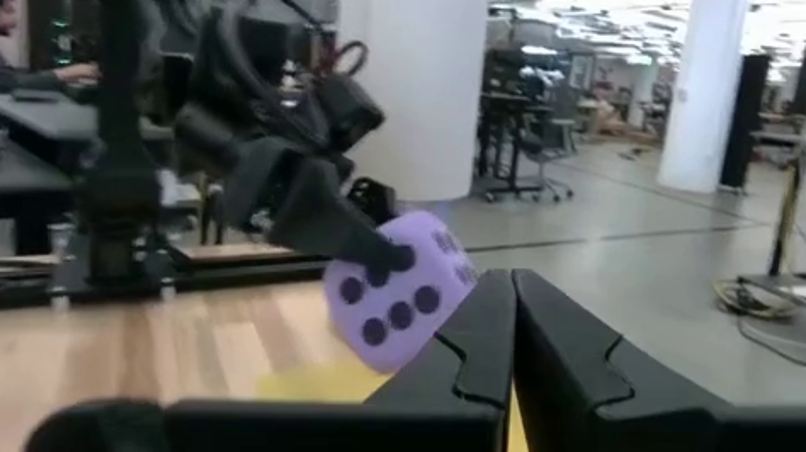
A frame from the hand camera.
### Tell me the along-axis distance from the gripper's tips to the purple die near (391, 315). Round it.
8 in.

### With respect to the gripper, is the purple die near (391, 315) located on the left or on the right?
Left.

